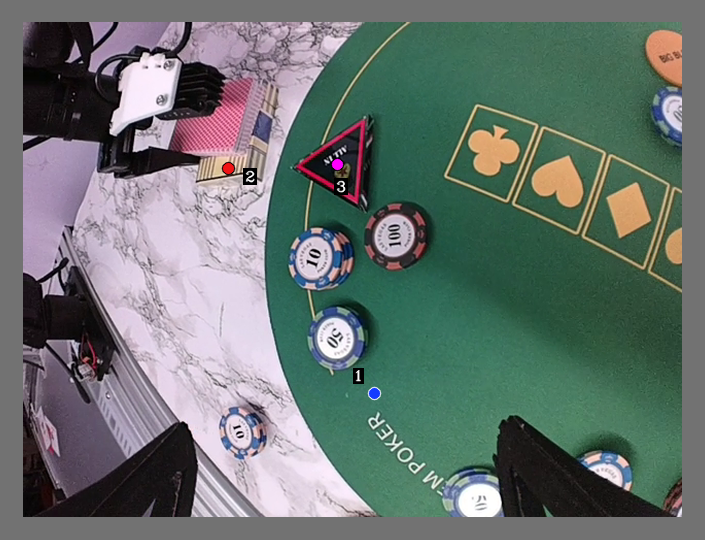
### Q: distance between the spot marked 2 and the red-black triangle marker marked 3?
99 mm

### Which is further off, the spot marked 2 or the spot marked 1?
the spot marked 2

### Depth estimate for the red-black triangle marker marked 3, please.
That's 233 mm.

